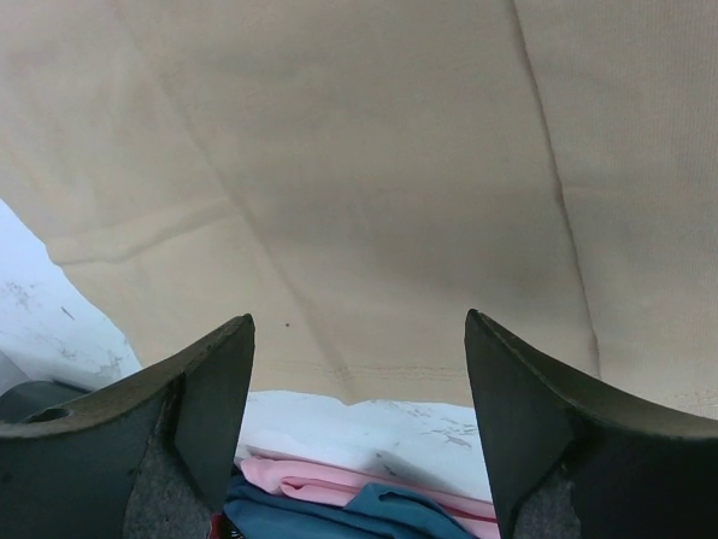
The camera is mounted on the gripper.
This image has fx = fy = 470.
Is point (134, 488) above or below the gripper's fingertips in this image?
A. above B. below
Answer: B.
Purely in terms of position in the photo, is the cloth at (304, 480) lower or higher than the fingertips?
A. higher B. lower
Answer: B.
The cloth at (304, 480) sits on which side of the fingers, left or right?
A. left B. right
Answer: A.
